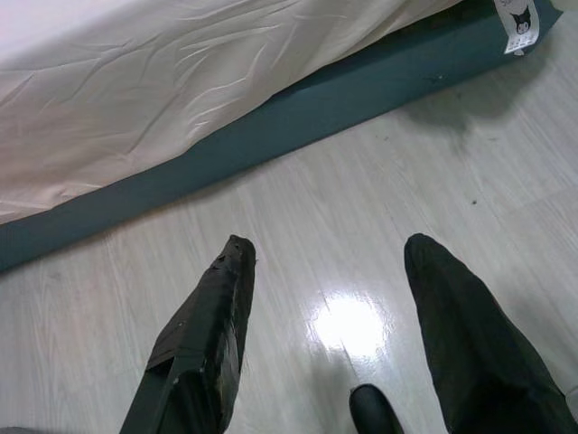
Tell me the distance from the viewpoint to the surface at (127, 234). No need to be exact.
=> That's 31 in.
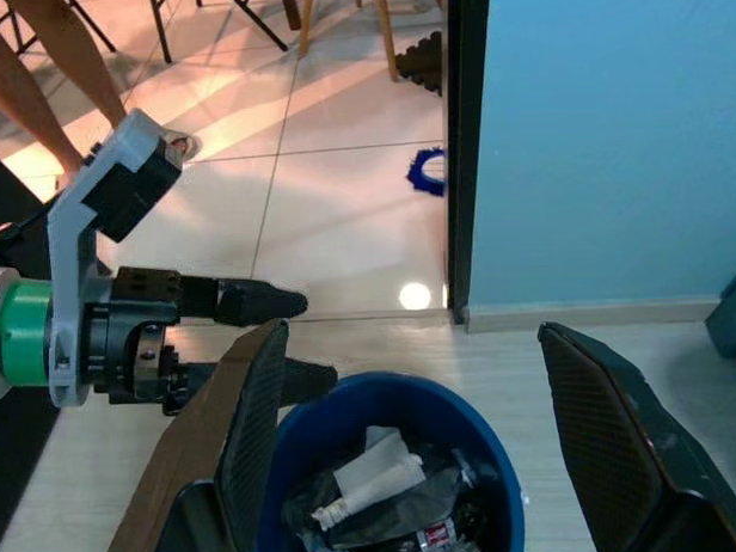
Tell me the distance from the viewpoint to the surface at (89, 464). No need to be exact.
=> That's 34 in.
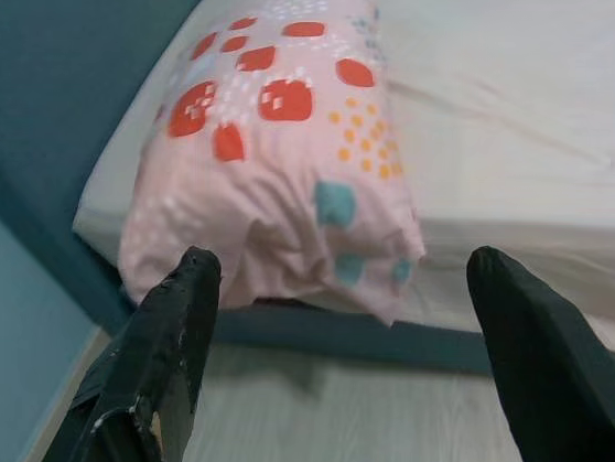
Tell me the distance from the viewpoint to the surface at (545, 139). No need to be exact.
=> That's 25 in.
